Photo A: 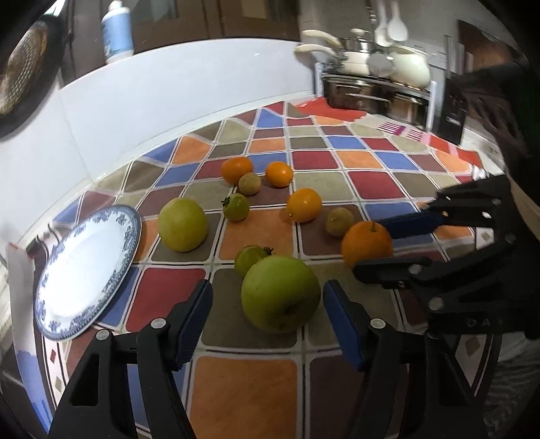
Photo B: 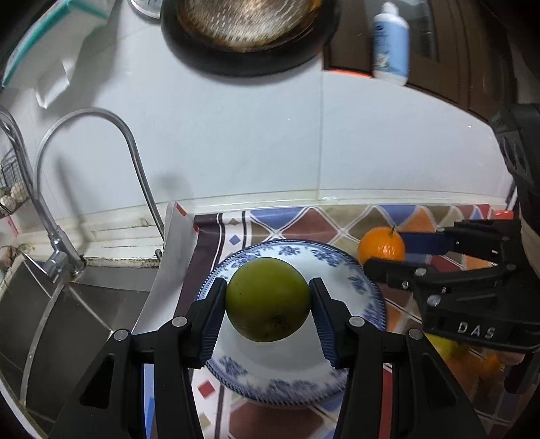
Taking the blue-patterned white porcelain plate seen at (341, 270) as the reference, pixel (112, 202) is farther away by 61 mm.
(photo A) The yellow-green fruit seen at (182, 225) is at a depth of 172 mm.
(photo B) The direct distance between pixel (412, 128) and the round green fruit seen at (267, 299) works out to 346 mm.
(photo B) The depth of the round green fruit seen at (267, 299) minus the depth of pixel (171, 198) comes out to -225 mm.
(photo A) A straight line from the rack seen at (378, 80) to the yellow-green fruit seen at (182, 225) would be 653 mm long.
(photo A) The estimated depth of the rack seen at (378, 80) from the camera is 437 mm.
